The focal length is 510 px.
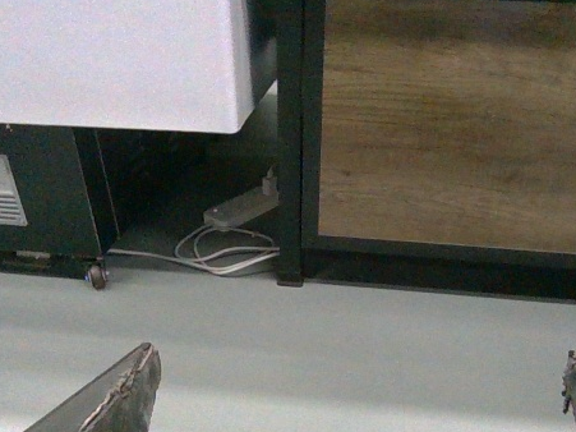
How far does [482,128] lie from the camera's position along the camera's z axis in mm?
782

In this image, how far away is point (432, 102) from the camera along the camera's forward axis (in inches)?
30.63

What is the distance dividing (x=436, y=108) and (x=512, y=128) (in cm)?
12.2

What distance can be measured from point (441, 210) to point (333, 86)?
10.71 inches

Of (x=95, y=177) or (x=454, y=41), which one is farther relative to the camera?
(x=95, y=177)

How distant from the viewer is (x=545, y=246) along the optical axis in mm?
852

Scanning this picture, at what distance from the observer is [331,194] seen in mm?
877

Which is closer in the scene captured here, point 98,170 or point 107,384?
point 107,384

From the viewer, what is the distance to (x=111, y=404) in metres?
0.079

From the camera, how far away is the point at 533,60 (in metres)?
0.727

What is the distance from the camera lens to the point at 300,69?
31.20 inches

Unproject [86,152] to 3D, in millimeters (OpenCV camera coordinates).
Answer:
(-356, -110, 933)

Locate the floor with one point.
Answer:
(330,316)

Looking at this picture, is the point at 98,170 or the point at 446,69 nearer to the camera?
the point at 446,69

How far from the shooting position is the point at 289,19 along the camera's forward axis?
763 millimetres

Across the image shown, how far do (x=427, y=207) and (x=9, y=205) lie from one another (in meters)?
0.764

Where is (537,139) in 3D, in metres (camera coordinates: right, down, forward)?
(0.384, -0.117, 0.774)

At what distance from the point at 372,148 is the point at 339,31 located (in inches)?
7.26
